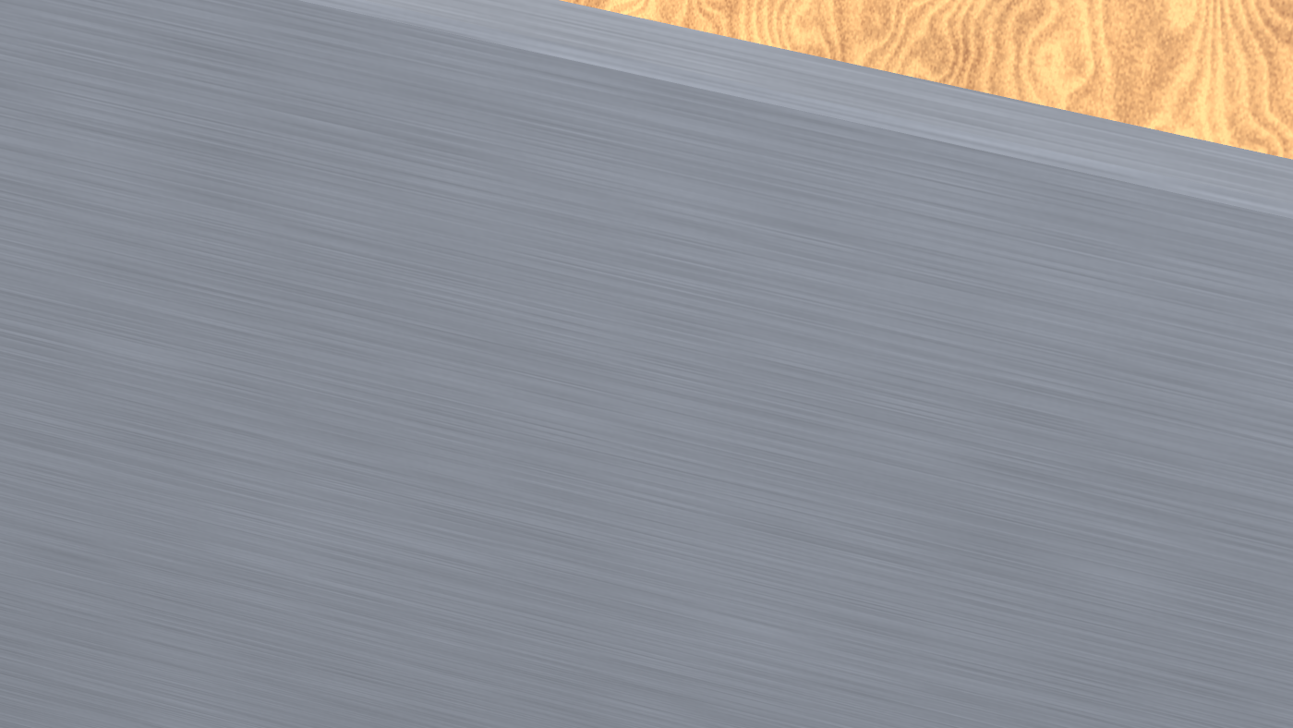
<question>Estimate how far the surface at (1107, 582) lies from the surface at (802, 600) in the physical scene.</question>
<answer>0.039 m</answer>
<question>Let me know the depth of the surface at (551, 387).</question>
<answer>0.329 m</answer>
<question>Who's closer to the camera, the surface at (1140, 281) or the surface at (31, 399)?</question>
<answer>The surface at (1140, 281)</answer>
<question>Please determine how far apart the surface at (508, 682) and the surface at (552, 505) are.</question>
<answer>0.042 m</answer>
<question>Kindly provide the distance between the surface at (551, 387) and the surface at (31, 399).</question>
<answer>0.072 m</answer>
